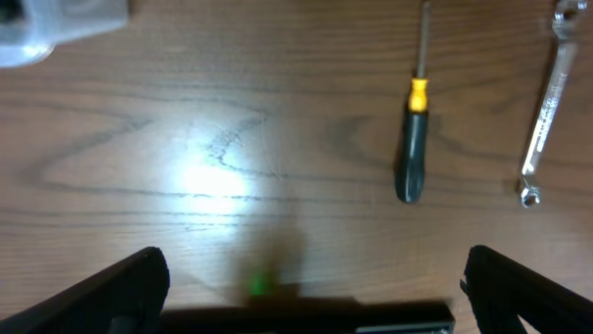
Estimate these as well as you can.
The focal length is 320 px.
Operator: If the gripper drifted off the screwdriver @ x=409, y=172 and ended up over the small wrench @ x=570, y=10, which way did it drift, right or left?
Robot: Right.
Operator: Scanning this image right to left, as in Arabic, would you reach the small wrench @ x=570, y=10 after or before the centre?
Robot: Before.
Operator: Would the screwdriver @ x=409, y=172 be left of centre in a horizontally flipped copy of this image?
Robot: Yes.
